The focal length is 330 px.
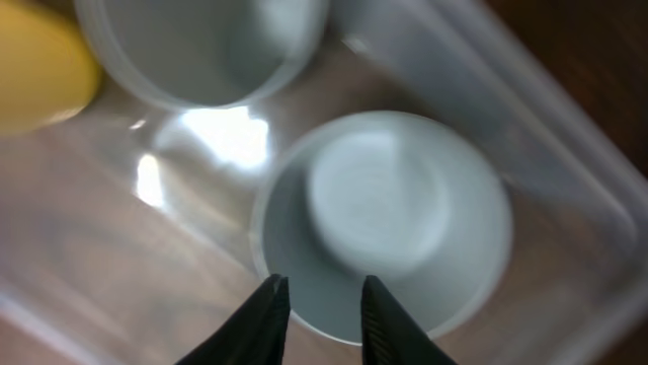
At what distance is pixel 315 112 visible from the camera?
7.89 inches

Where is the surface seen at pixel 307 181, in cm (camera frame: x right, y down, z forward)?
(-0.9, 0.0, 21.0)

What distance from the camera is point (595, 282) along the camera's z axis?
0.741 feet

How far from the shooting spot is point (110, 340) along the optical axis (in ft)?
0.794

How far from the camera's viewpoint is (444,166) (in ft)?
0.677

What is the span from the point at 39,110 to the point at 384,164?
0.606ft

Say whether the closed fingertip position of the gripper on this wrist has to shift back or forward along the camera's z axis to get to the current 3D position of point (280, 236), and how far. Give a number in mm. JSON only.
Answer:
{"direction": "forward", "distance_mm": 92}

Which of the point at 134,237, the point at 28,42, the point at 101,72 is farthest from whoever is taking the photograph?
the point at 134,237

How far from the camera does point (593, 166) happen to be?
0.207m

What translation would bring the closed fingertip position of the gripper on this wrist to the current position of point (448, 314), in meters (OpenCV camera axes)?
(0.068, 0.037, 0.081)

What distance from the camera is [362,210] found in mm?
214

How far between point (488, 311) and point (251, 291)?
16.9cm

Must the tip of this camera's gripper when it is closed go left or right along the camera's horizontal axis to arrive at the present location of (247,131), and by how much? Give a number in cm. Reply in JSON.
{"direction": "left", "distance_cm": 4.5}

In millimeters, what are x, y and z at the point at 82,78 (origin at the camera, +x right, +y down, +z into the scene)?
(-134, -57, 182)

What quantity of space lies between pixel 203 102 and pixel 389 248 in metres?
0.150

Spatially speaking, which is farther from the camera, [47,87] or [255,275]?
[255,275]

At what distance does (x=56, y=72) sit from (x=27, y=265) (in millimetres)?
152

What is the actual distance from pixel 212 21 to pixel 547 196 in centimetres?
23.5

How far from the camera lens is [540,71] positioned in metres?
0.194

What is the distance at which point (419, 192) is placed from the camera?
0.692 ft

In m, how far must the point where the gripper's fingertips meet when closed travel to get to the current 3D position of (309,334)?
0.162

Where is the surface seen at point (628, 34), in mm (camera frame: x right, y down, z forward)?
(177, -84, 188)

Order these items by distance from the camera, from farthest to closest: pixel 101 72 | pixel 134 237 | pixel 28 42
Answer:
pixel 134 237
pixel 101 72
pixel 28 42

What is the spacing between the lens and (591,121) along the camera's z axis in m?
0.200

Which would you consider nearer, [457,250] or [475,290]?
[475,290]

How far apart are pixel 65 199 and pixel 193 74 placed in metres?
0.123
